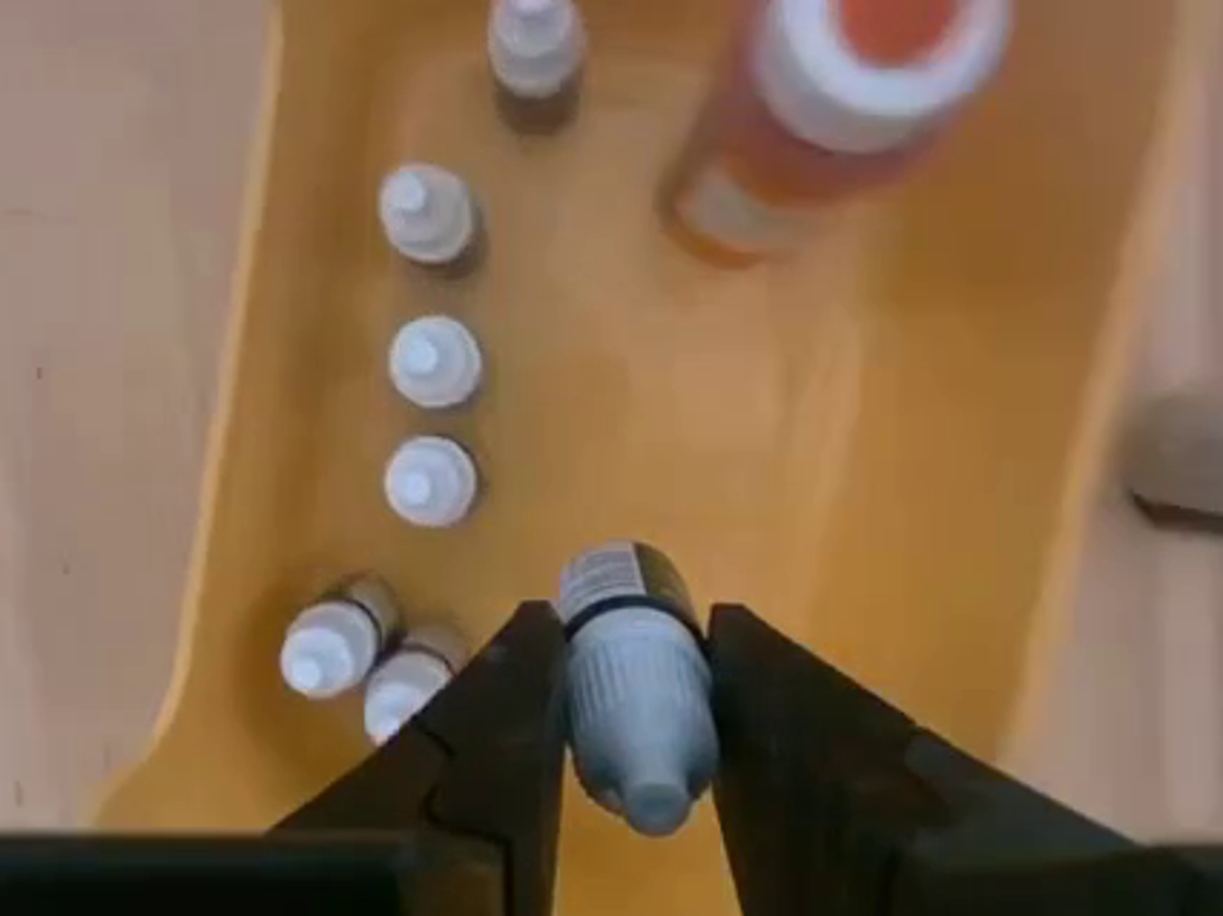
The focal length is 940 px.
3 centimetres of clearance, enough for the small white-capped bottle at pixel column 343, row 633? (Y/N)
Y

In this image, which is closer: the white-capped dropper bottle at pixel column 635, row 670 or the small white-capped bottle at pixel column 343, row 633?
white-capped dropper bottle

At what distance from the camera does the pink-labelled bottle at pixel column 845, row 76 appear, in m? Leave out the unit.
0.113

